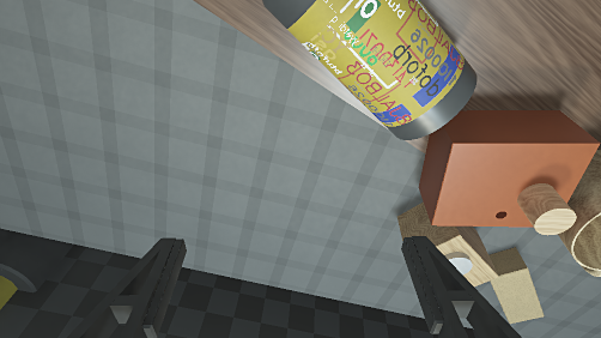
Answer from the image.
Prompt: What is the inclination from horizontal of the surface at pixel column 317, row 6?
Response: 12°

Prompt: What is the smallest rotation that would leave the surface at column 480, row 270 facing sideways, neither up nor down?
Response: 89°

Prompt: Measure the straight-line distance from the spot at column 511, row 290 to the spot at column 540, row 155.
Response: 19.4 cm

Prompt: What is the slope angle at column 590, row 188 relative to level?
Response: 87°

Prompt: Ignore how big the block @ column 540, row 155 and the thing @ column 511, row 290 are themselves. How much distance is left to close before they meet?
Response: 8.2 cm

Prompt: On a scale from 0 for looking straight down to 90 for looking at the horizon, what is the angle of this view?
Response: 36°

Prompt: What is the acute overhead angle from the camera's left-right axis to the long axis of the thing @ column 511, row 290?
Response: 59°

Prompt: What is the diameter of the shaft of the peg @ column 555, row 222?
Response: 2.6 cm

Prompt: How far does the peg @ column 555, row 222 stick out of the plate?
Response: 2.7 cm

